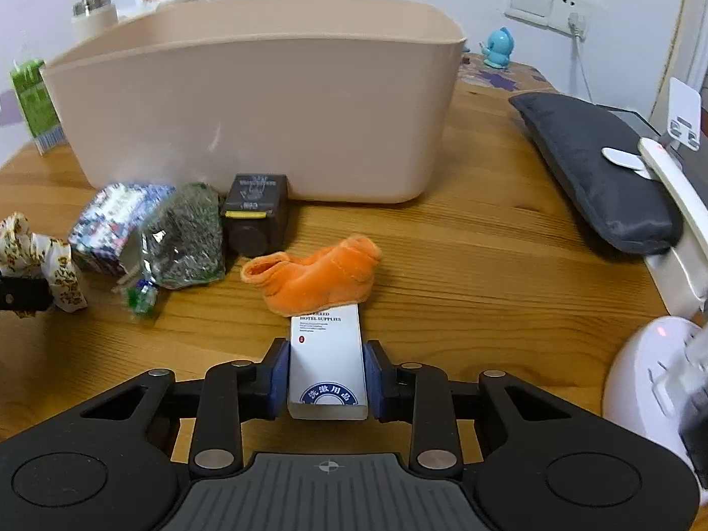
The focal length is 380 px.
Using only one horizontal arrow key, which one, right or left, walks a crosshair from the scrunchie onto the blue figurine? Right
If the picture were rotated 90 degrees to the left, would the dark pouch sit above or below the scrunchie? Above
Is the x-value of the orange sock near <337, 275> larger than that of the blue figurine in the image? No
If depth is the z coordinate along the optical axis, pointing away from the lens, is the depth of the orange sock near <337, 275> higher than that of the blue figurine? No
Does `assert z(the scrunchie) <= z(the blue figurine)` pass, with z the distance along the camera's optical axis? Yes
